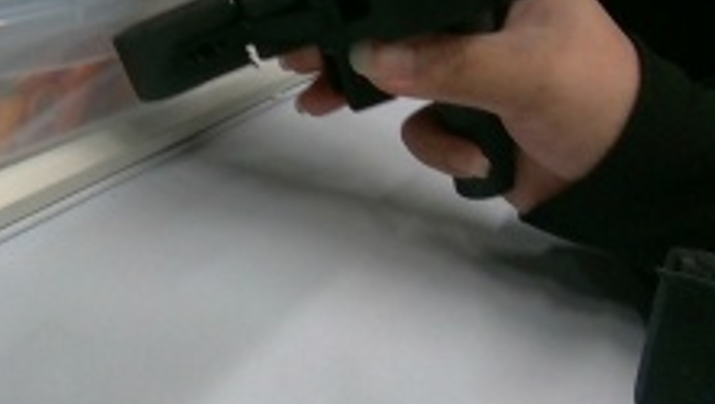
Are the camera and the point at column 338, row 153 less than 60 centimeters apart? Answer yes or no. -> Yes
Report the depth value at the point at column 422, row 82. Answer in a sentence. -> From the lens, the point at column 422, row 82 is about 26.6 centimeters away.
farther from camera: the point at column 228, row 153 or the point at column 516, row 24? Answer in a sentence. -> Between the point at column 228, row 153 and the point at column 516, row 24, the object deeper in the scene is the point at column 228, row 153.
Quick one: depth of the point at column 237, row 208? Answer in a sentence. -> The camera is separated from the point at column 237, row 208 by 28.8 centimeters.
